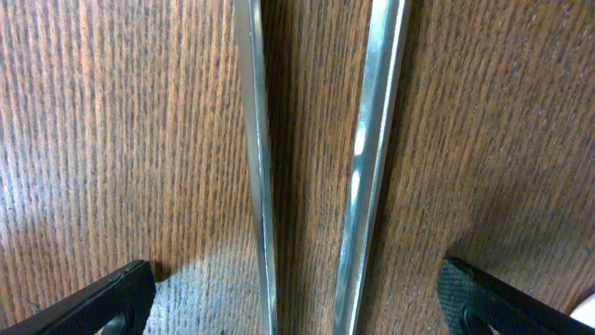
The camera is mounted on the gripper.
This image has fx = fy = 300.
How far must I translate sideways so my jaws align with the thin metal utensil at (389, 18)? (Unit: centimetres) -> Maybe 2.3cm right.
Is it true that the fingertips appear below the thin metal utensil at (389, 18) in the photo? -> Yes.
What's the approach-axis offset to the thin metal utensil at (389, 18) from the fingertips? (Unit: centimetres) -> 1.2cm along the approach axis.
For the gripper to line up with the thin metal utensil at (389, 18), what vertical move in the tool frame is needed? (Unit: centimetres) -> 7.3cm up in the wrist view.
